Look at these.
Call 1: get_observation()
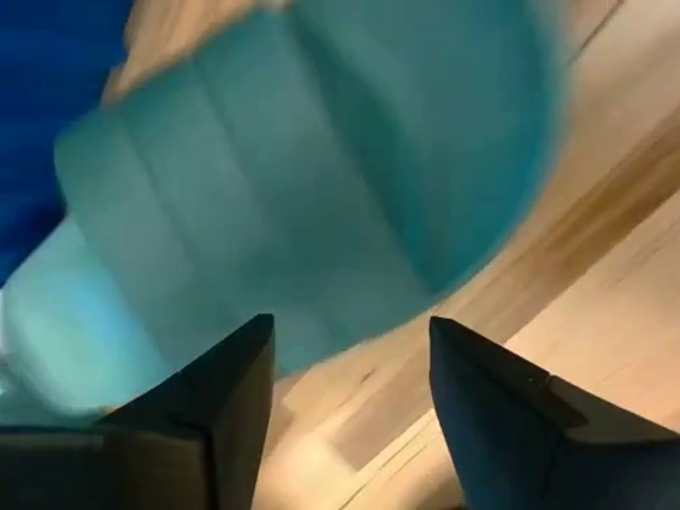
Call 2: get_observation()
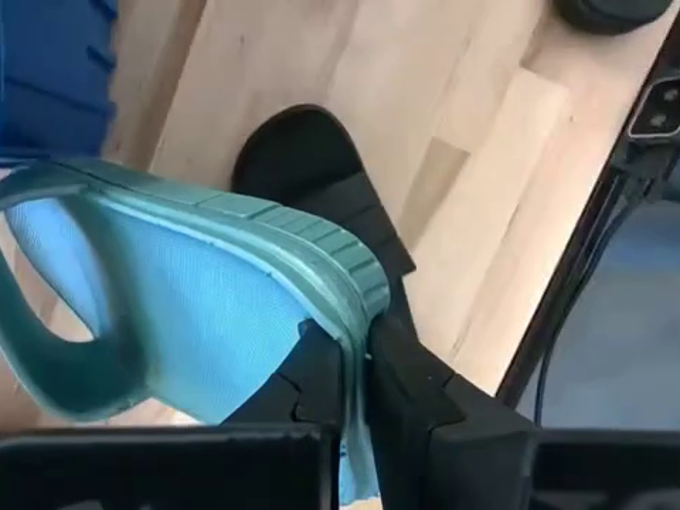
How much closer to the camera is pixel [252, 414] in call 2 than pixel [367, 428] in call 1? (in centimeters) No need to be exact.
13cm.
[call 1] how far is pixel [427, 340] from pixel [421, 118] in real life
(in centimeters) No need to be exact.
8cm.
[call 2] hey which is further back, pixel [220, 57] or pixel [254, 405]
Pixel [220, 57].
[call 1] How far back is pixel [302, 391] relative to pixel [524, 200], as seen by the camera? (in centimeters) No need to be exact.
5cm.
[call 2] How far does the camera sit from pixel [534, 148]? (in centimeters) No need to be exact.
35cm.
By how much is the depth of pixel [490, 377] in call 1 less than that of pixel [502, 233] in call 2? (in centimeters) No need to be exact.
29cm.
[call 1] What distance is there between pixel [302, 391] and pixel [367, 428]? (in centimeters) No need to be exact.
3cm.
